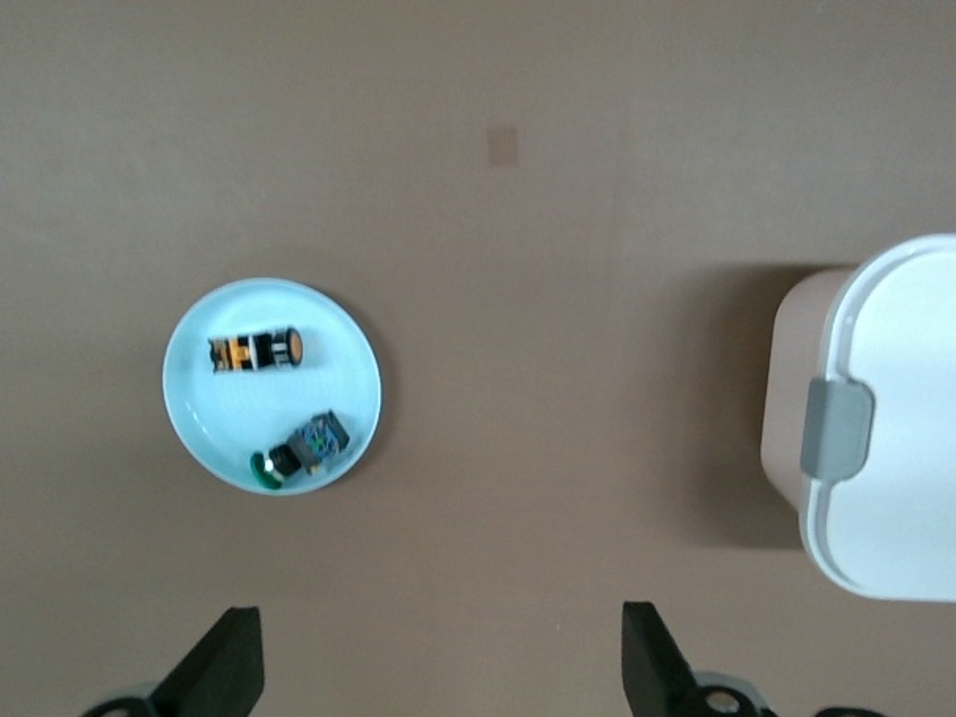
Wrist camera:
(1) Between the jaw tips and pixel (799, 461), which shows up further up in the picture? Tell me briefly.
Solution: In the picture, pixel (799, 461) appears further up.
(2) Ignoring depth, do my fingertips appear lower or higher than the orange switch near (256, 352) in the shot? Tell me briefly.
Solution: The fingertips are lower in the shot.
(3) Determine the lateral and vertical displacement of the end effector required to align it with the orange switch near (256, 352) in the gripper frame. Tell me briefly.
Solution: Go 171 mm left and 60 mm up.
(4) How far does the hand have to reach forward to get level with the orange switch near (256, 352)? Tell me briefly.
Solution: Roughly 326 mm ahead of the tips.
